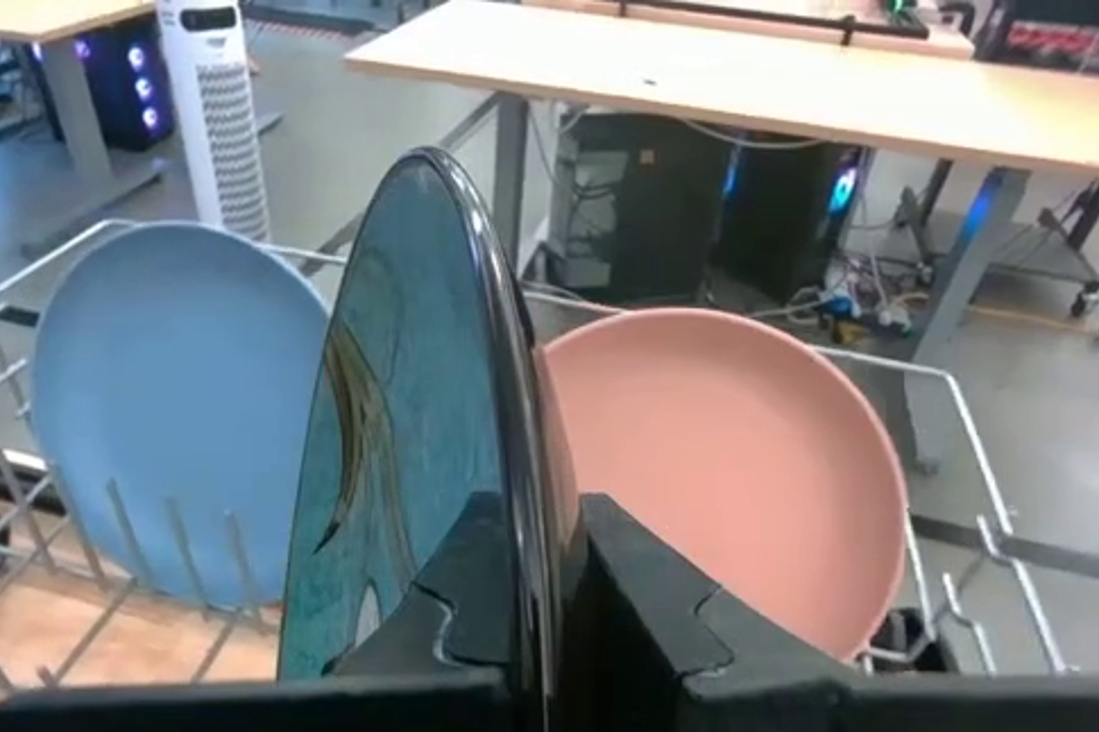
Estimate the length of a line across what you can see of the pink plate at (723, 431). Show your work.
Actual size ~ 17.3 cm
Opposite edges: (570, 334), (901, 559)
Size in the image = sqrt((901 - 570)**2 + (559 - 334)**2) = 400 px
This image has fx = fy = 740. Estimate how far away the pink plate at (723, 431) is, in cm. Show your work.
Distance = focal length * actual size / size in the image = 740 * 17.3 / 400 = 32.0 cm
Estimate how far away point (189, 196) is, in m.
2.79
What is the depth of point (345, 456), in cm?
18.2
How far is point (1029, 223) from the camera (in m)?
2.64
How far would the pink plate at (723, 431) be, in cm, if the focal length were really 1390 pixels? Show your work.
Distance = focal length * actual size / size in the image = 1390 * 17.3 / 400 = 60.1 cm
